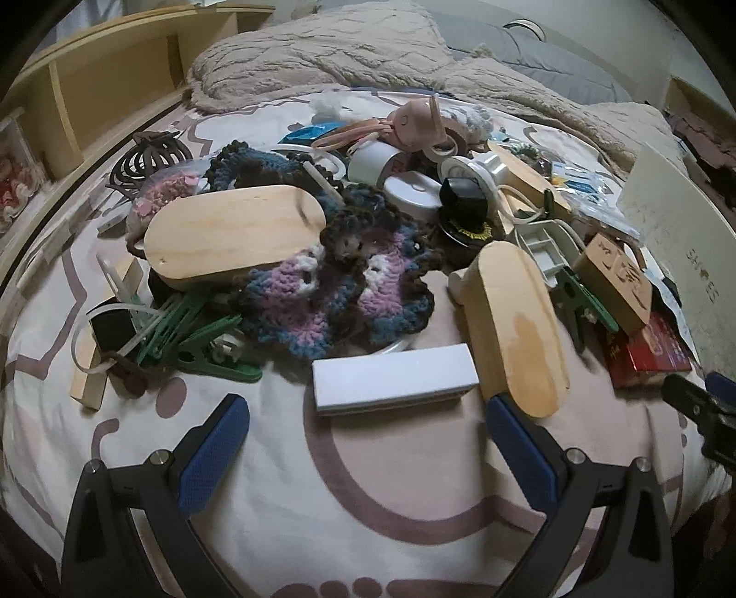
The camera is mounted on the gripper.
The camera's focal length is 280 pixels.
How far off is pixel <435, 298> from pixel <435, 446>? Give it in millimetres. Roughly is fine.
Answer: I'd say 81 millimetres.
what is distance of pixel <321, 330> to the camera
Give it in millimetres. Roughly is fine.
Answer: It's about 122 millimetres away.
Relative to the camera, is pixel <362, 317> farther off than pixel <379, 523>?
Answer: Yes.
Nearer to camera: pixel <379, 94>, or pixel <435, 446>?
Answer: Closer: pixel <435, 446>
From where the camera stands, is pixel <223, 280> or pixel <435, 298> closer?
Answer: I'd say pixel <223, 280>.
